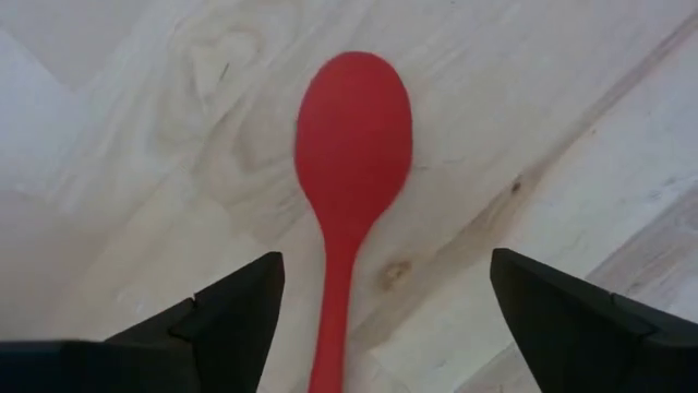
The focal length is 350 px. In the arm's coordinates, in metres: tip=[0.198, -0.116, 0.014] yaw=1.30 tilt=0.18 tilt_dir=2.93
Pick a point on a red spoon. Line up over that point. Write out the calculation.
Red spoon: pixel (354, 118)
Where the gripper would land: (380, 242)
Error right in the picture ≈ -0.009 m
Error up in the picture ≈ 0.044 m
Picture right, in the arm's axes = (cos(yaw), sin(yaw)) = (cos(1.30), sin(1.30)) = (0.267, 0.964)
Picture up, in the arm's axes = (-sin(yaw), cos(yaw)) = (-0.964, 0.267)
Move = error right · picture right + error up · picture up = -0.009 · (0.267, 0.964) + 0.044 · (-0.964, 0.267) = (-0.045, 0.003) m
Target = tip + move = (0.198, -0.116) + (-0.045, 0.003) = (0.153, -0.113) m
Distance to move = √((-0.045)² + 0.003²) = 0.045 m
Lined up already (within 0.02 m)? 0.045 ≥ 0.02, so no
